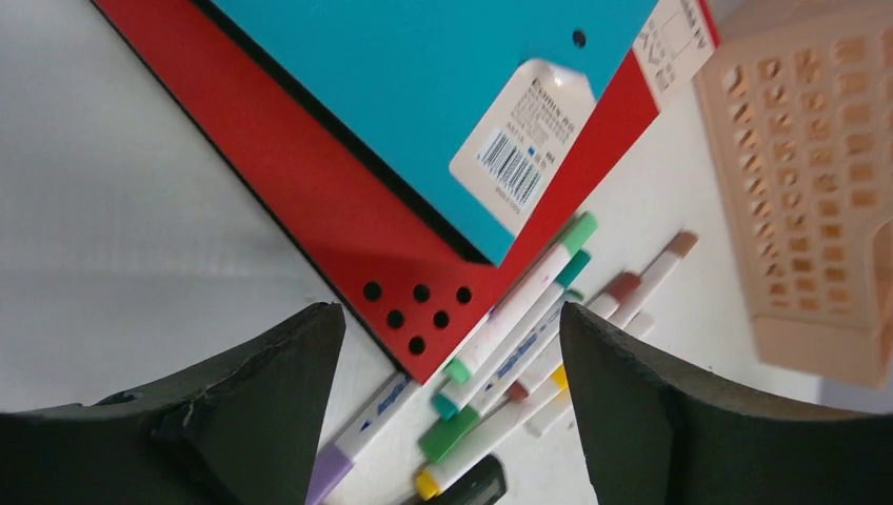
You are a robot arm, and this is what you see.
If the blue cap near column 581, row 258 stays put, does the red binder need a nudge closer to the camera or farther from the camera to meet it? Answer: Farther.
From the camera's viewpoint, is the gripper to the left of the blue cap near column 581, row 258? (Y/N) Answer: Y.
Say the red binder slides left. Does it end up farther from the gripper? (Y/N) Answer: Y.
